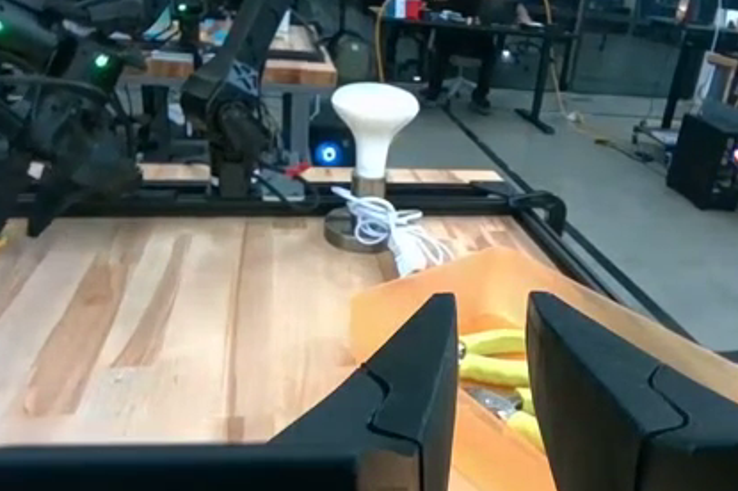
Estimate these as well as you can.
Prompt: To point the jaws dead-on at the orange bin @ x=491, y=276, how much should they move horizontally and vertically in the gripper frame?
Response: Right: 31 mm, down: 184 mm

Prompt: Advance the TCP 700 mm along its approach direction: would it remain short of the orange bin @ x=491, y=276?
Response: No

